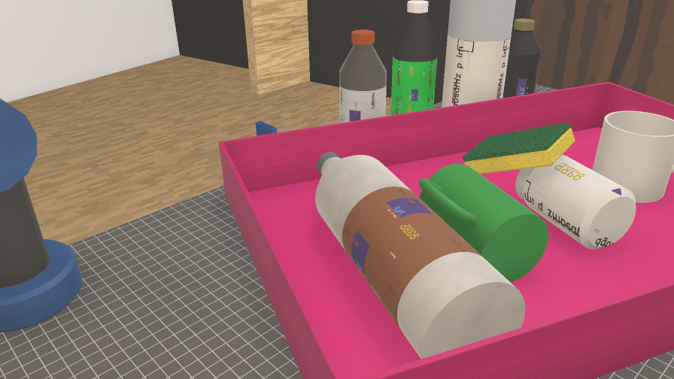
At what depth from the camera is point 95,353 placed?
44.8cm

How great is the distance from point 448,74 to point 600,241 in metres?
0.339

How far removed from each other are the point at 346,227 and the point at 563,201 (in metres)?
0.233

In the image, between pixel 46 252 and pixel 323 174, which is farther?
pixel 323 174

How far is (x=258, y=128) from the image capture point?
8.862 feet

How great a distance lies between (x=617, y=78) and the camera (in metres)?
1.025

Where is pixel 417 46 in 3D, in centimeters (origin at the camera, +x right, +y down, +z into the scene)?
(11.7, -20.6, 78.2)

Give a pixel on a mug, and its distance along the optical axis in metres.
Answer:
(487,219), 0.492 metres

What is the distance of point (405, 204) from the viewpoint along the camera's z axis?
1.566ft

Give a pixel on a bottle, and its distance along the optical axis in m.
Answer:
(362,80), 0.712 m

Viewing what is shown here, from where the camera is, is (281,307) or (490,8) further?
(490,8)

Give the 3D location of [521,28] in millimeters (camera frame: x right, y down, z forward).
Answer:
(291, -254, 854)

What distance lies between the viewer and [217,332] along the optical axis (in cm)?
46.9

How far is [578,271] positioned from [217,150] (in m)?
2.545

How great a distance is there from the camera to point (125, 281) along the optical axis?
0.533 m

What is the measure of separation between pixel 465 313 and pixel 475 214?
0.140 metres

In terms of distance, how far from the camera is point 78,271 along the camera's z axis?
0.517m

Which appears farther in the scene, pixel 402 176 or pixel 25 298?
pixel 402 176

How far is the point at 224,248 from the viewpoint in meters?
0.581
